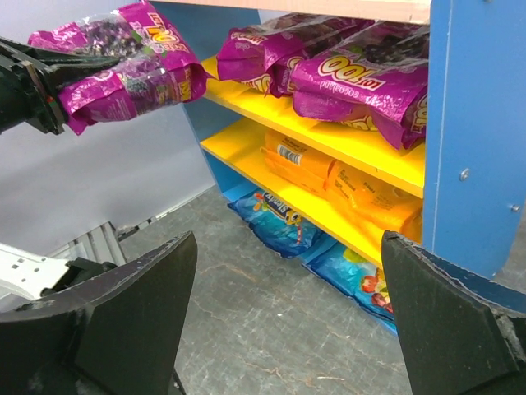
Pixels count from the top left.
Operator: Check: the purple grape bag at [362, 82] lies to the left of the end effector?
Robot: No
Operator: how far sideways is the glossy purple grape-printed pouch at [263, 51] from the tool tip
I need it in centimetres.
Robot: That's 2.8 centimeters left.
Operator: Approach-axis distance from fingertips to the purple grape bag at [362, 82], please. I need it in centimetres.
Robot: 17.3 centimeters more.
